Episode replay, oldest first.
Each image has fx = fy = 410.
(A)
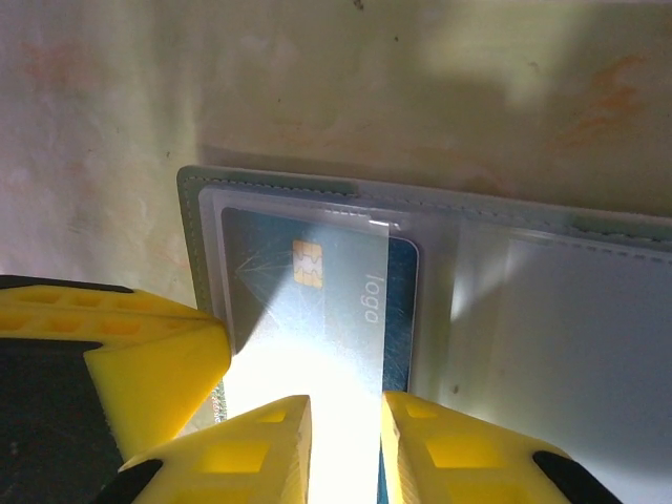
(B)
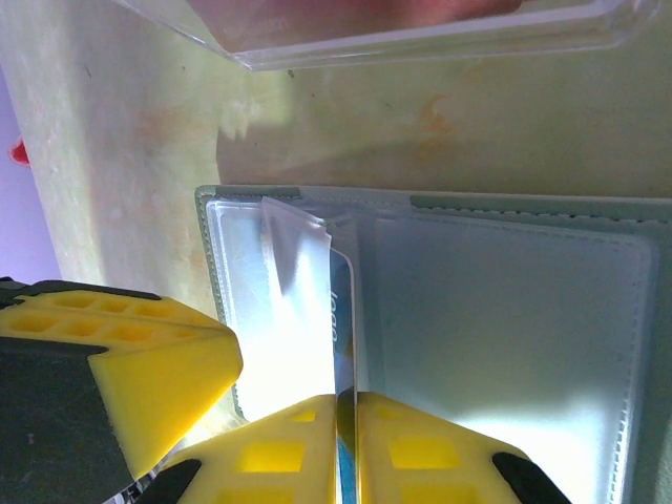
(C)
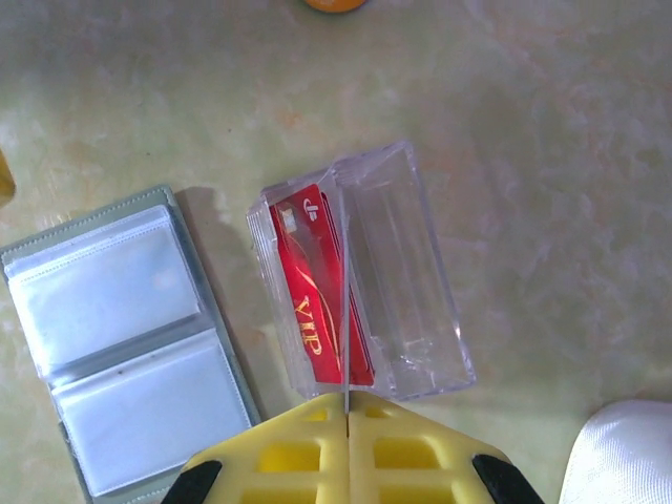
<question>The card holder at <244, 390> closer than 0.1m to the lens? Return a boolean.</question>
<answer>false</answer>
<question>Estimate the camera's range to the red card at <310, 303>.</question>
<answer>Roughly 0.198m from the viewpoint.</answer>
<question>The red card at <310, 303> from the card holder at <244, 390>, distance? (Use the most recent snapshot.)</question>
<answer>It comes to 0.067m.</answer>
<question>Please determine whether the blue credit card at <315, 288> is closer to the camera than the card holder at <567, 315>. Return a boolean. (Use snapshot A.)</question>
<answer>false</answer>
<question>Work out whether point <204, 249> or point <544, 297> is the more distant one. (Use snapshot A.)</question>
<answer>Point <204, 249>, by depth.</answer>
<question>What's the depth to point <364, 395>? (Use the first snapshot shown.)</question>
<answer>About 0.101m from the camera.</answer>
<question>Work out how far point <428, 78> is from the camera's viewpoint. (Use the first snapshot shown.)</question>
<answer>It's about 0.078m away.</answer>
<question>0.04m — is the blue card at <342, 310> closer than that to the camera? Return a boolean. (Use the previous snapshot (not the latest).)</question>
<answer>false</answer>
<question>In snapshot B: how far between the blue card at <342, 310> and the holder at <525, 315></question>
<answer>I'd say 0.038m.</answer>
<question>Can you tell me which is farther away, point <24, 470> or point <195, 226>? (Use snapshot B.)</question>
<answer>Point <195, 226> is further.</answer>
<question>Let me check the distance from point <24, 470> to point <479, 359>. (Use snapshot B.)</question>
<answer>~0.111m</answer>
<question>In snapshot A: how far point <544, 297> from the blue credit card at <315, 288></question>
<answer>About 0.049m apart.</answer>
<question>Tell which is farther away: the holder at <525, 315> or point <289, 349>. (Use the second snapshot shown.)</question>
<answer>Point <289, 349> lies farther out.</answer>
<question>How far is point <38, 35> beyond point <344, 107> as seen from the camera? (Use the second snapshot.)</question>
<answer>Approximately 0.195m.</answer>
